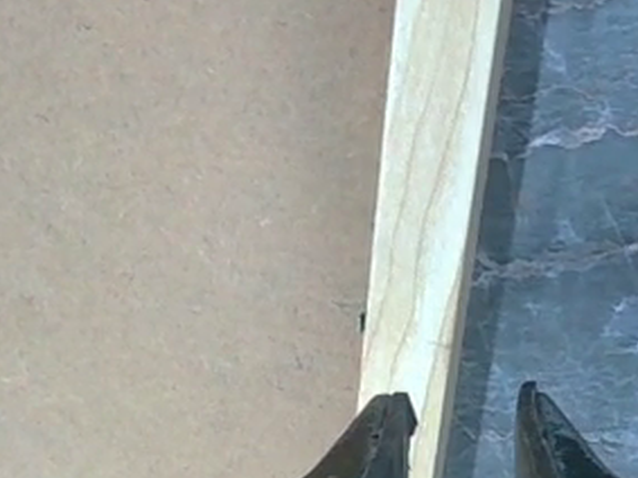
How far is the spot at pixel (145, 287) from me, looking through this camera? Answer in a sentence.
The spot at pixel (145, 287) sits about 19.2 cm away.

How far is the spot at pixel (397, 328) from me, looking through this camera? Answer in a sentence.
The spot at pixel (397, 328) sits about 17.0 cm away.

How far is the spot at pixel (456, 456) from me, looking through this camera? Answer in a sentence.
The spot at pixel (456, 456) sits about 18.8 cm away.

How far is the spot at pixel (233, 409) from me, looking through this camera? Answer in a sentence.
The spot at pixel (233, 409) sits about 19.8 cm away.

